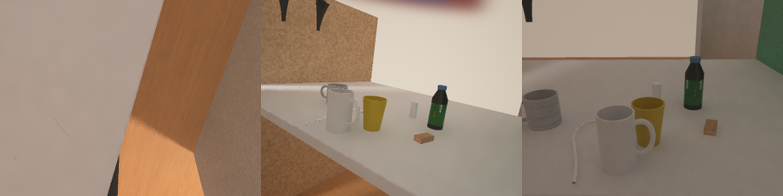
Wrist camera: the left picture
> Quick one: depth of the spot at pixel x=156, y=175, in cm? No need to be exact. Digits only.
143
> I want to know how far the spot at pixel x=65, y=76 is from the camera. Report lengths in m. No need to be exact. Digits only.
0.43
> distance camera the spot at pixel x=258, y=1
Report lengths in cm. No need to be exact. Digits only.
110
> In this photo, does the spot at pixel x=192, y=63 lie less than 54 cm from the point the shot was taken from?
No.
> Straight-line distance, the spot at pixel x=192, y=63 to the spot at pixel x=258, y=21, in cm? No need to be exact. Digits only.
25
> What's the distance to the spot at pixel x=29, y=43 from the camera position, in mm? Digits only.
409
